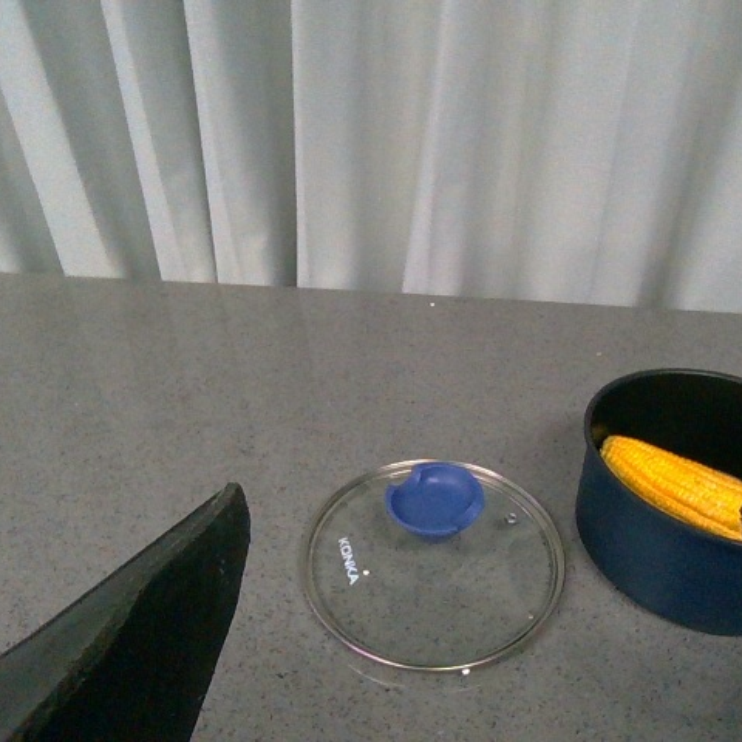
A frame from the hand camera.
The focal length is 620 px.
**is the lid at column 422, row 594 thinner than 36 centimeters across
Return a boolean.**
true

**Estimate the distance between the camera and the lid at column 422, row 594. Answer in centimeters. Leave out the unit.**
37.6

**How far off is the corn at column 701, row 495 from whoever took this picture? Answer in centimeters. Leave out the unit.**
34.4

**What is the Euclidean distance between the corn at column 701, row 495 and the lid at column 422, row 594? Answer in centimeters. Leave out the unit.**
17.3

